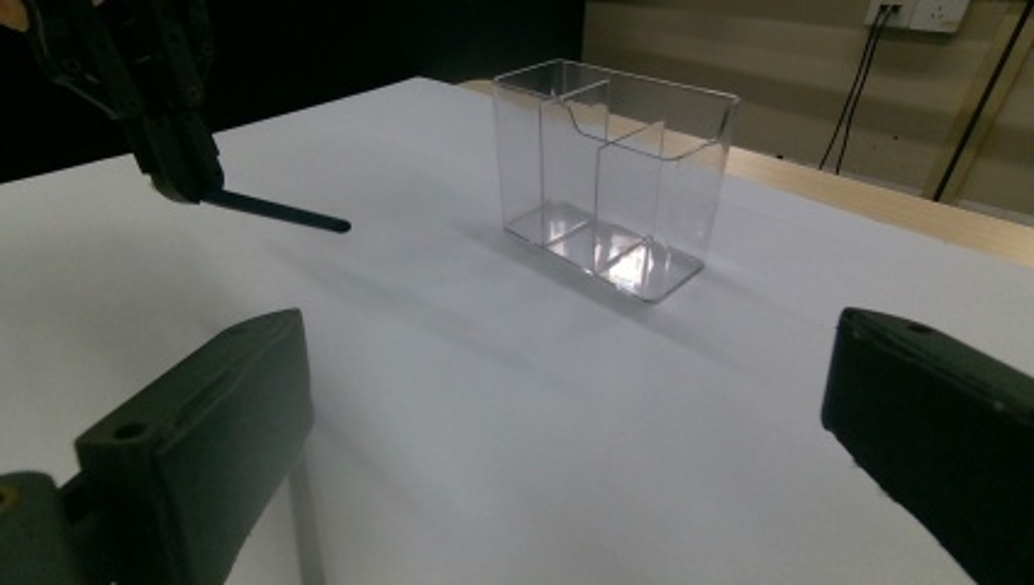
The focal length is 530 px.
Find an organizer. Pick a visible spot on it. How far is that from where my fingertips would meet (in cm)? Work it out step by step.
Where the fingertips would meet: pixel (558, 322), depth ≈ 11.2 cm
Organizer: pixel (591, 159), depth ≈ 27.5 cm
Forward = object depth - fingertip depth = 27.5 - 11.2 = 16.3 cm
Right of the fingertips ≈ 3.0 cm
Down from the fingertips ≈ -7.5 cm
Total distance = √(forward² + right² + down²) = √(16.3² + 3.0² + (-7.5)²) = 18.2 cm
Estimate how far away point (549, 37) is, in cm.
134.0
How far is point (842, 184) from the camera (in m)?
0.443
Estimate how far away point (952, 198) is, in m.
1.228
